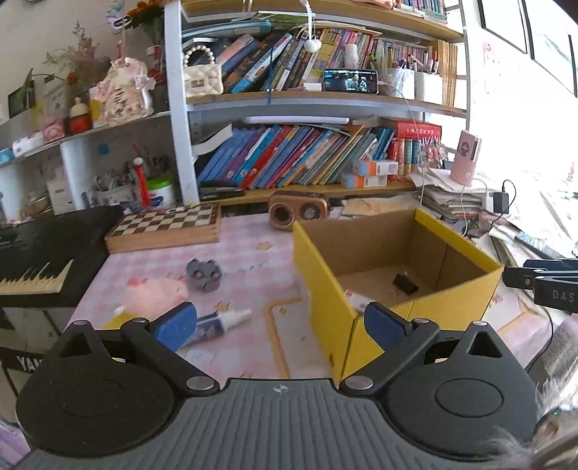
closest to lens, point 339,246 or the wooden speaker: Point 339,246.
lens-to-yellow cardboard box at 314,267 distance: 33 centimeters.
